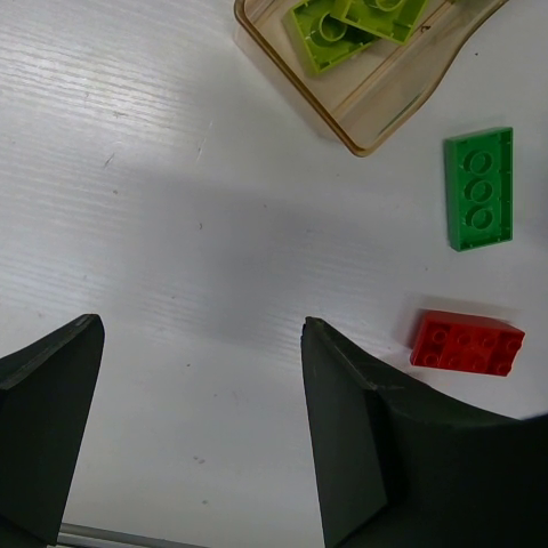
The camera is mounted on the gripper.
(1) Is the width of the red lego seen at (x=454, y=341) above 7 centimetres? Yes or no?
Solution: no
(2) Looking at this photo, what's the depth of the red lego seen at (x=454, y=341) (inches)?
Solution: 10.6 inches
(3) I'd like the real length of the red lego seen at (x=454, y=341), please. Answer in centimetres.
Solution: 6.3 centimetres
